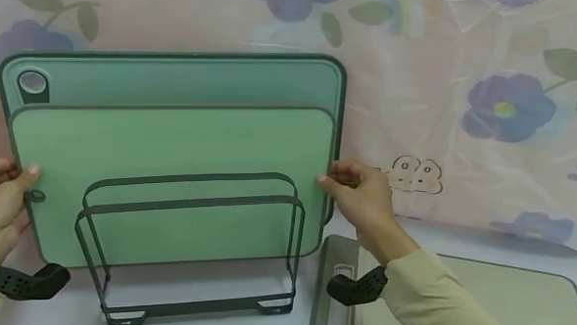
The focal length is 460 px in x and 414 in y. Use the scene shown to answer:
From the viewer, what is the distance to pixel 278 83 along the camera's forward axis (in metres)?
0.552

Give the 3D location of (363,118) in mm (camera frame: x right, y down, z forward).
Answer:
(99, -66, 607)

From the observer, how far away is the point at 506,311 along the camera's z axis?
614mm

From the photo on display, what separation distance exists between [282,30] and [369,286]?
0.324 metres

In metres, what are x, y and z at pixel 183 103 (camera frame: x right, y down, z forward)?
(-0.127, -0.080, 0.549)

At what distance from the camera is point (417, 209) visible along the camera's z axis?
74.4 cm

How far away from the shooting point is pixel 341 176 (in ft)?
1.859

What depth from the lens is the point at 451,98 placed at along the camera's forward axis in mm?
546

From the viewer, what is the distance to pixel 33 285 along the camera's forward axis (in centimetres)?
39.8

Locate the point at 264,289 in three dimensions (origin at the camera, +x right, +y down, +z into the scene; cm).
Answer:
(-3.2, 18.4, 60.7)

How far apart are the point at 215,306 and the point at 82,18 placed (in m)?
0.439

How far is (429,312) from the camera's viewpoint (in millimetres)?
392

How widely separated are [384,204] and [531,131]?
0.748 ft

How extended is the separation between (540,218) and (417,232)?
0.180 metres

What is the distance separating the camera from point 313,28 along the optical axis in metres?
0.523

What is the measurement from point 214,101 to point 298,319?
32.5cm

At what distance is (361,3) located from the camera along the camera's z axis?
0.490 m
